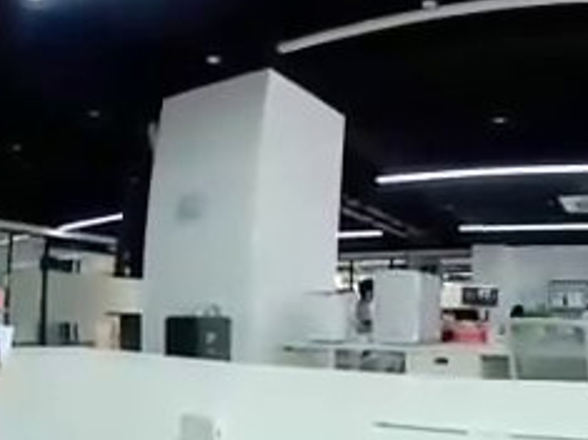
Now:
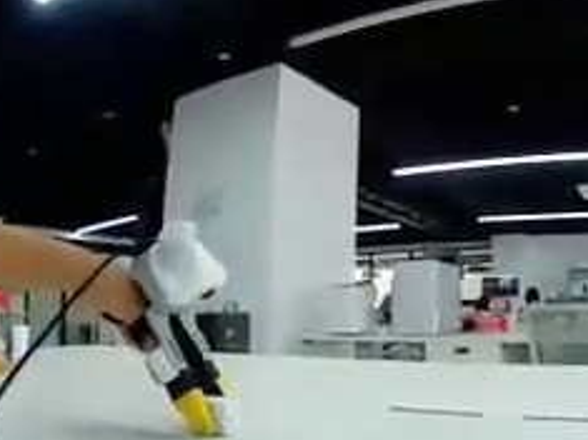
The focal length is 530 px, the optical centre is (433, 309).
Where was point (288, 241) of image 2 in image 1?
[271, 246]
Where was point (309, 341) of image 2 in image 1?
[289, 348]
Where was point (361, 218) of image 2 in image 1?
[343, 224]
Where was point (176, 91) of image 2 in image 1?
[163, 92]
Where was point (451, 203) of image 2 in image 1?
[433, 212]
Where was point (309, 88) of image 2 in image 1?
[296, 94]
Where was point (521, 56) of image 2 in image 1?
[509, 68]
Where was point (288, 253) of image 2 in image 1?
[271, 259]
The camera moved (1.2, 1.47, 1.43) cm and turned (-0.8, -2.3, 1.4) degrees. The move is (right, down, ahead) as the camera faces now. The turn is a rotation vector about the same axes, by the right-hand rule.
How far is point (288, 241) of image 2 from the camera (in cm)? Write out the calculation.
Same point in image 1: (271, 246)
Lens distortion: too large to triangulate
Estimated depth ≈ 333.9 cm
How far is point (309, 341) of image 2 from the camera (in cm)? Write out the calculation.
Same point in image 1: (289, 348)
Lens distortion: small
Corrected for the turn = (289, 348) rotated by (0.8, 2.3, -1.4) degrees = (313, 343)
Parallax in x = 313 - 309 = 4 px, too small to triangulate
Estimated depth ≈ 327.7 cm
